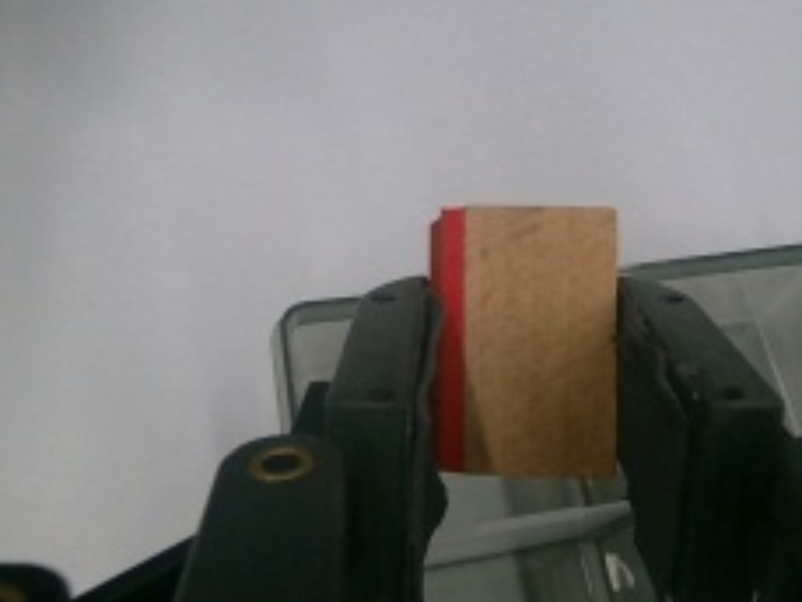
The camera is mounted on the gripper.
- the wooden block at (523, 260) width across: 1.9 cm.
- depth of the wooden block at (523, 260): 8.4 cm.
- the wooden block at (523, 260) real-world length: 2.9 cm.
